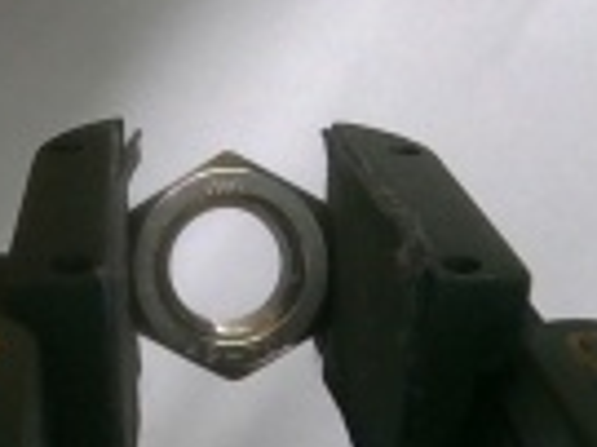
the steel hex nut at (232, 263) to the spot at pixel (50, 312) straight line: 0.09 metres
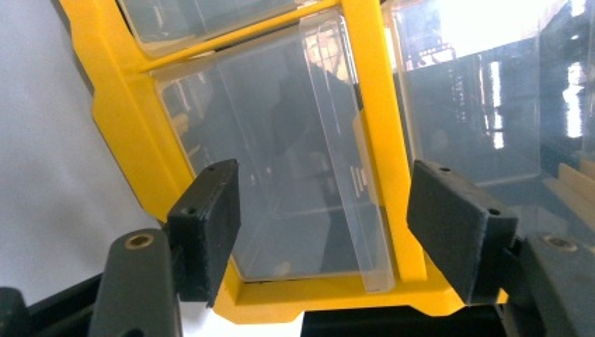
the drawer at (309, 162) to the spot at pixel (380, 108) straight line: 0.04 metres
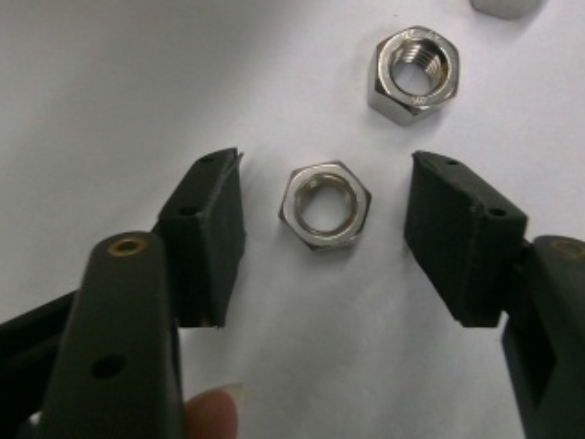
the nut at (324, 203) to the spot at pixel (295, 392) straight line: 0.05 metres
